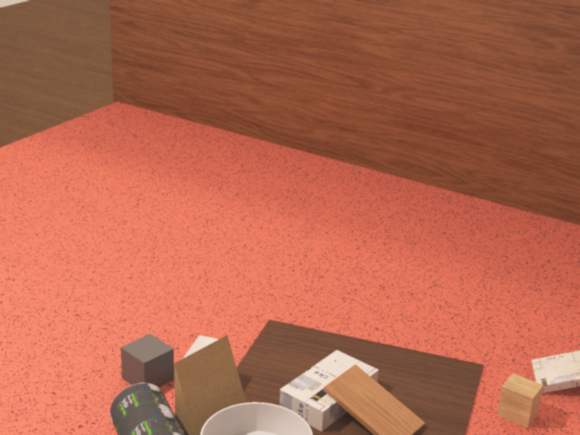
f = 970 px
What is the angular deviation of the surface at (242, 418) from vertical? About 7 degrees.
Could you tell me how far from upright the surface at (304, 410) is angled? About 0 degrees.
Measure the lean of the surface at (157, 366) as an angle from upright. About 0 degrees.
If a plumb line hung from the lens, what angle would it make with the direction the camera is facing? About 64 degrees.
